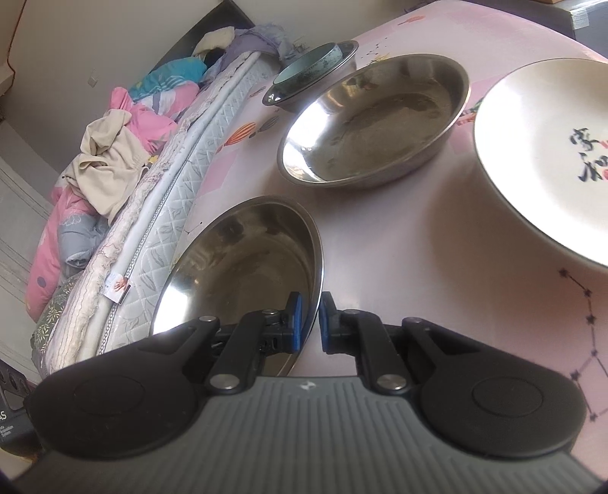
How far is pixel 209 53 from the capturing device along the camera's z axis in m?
1.473

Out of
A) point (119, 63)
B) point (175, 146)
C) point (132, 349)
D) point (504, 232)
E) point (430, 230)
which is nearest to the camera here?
point (132, 349)

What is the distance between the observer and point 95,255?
517mm

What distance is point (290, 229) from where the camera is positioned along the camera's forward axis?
0.192 m

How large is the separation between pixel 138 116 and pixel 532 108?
1.212 metres

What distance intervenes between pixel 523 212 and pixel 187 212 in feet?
2.533

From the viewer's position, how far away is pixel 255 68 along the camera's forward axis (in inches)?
50.96

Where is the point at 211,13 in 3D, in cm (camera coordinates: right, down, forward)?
(-63.9, -144.9, 139.4)

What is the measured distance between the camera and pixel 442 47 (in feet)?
0.965

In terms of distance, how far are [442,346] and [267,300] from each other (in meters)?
0.135

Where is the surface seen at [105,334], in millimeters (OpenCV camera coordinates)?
(-425, 215, 455)

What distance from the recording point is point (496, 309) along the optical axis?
0.386 feet

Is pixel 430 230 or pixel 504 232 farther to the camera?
pixel 430 230

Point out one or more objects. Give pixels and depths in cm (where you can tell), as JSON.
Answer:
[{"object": "white patterned plate", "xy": [547, 152]}, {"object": "teal bowl", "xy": [315, 72], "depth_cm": 33.4}]

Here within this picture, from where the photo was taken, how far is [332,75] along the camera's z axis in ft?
1.040

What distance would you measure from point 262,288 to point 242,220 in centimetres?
5.6

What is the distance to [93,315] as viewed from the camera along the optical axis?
0.439m

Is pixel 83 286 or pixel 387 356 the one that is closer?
pixel 387 356
